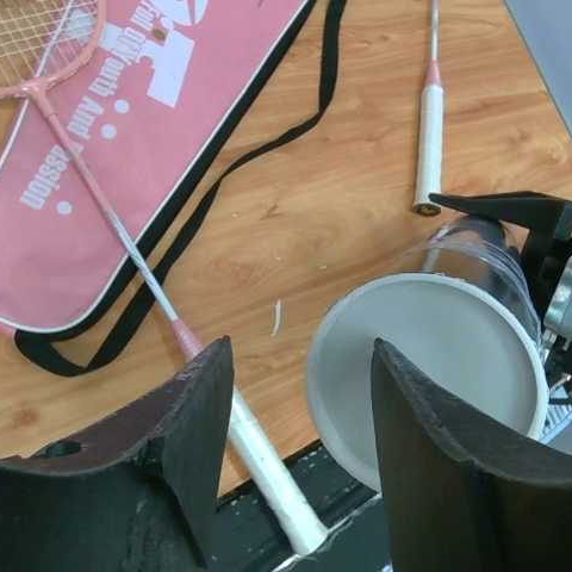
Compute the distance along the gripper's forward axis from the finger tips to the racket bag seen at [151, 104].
Approx. 316 mm.
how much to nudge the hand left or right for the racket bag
131 mm to the left.
